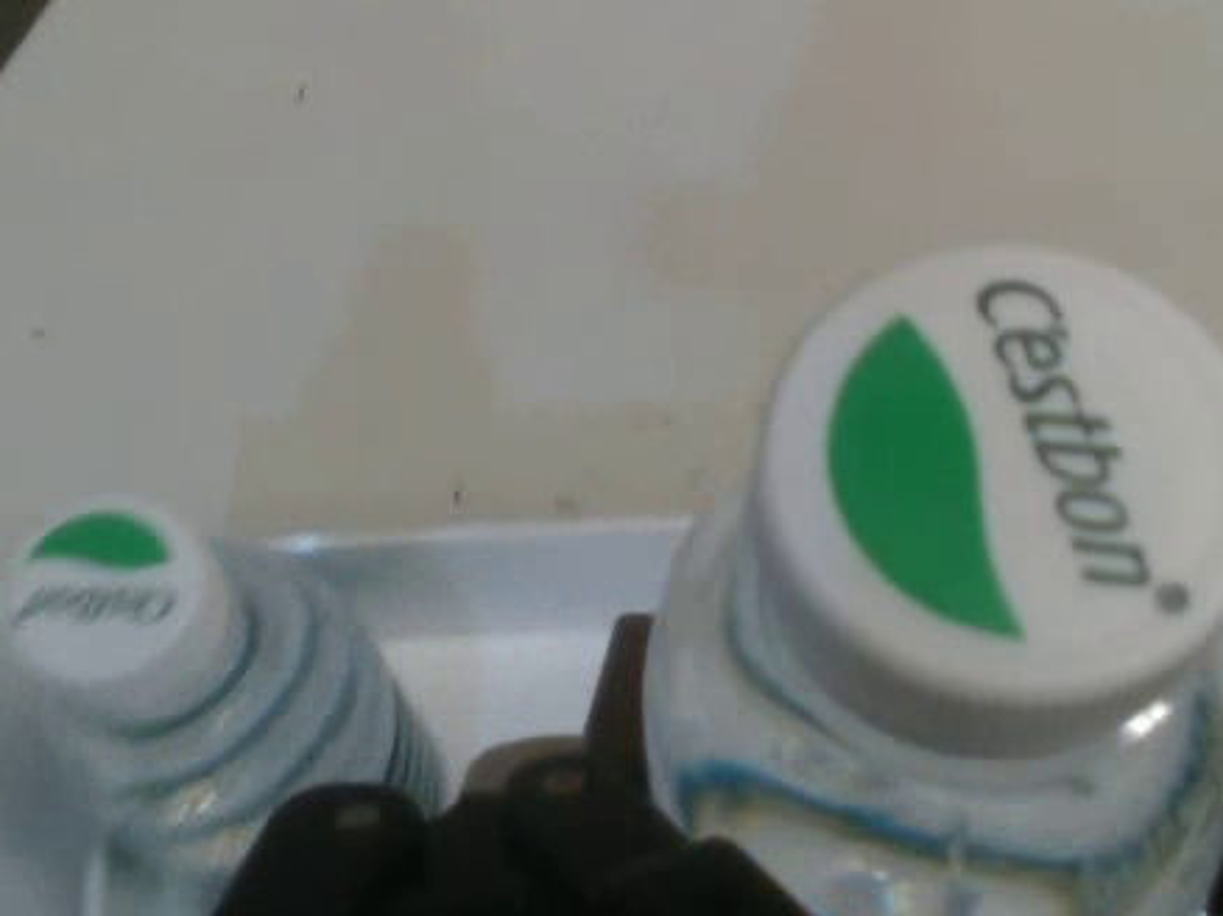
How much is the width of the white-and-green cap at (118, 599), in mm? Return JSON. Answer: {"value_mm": 38}
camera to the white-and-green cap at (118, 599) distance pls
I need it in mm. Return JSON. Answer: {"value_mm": 264}
